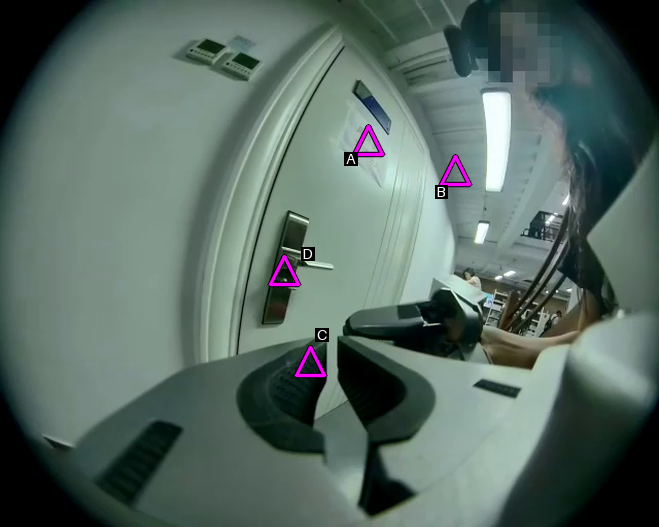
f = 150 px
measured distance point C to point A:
78cm.
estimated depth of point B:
157cm.
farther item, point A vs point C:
Point A.
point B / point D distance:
248cm.
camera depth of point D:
43cm.
